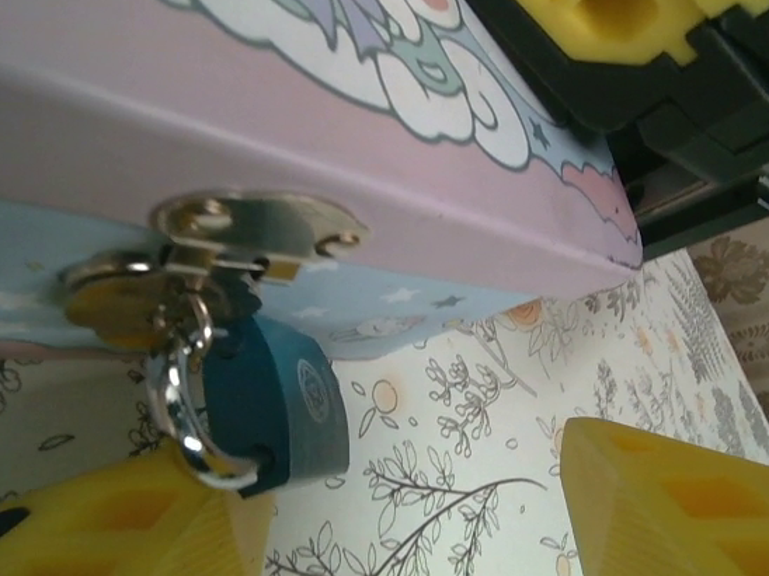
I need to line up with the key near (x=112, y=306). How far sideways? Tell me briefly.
About 3.6cm to the left.
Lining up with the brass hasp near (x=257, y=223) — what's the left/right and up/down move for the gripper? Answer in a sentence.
Slide 1.6cm to the left and 5.1cm up.
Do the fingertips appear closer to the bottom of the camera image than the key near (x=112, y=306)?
Yes.
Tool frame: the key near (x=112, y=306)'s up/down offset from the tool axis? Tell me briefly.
Approximately 3.8cm up.
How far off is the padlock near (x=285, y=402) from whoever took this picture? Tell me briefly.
Somewhere near 7.5cm.
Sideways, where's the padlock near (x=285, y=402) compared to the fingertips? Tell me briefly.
1.9cm to the left.
